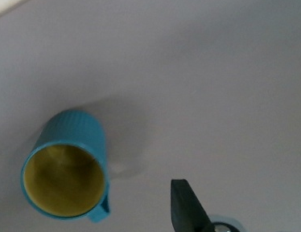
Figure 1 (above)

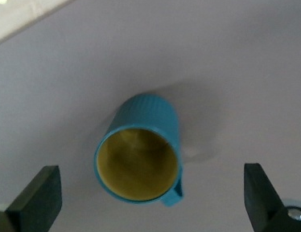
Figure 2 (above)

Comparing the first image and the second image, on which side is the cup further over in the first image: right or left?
left
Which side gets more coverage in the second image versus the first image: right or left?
left
